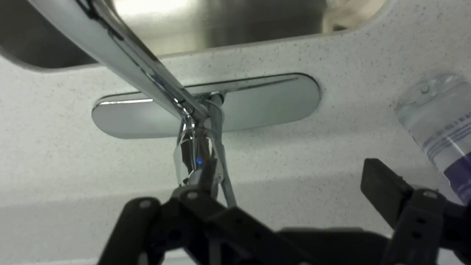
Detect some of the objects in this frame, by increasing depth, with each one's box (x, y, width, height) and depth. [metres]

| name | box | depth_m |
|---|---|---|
| chrome faucet | [52, 0, 184, 206] | 0.233 |
| stainless steel sink | [0, 0, 386, 68] | 0.260 |
| clear plastic bottle | [396, 73, 75, 131] | 0.280 |

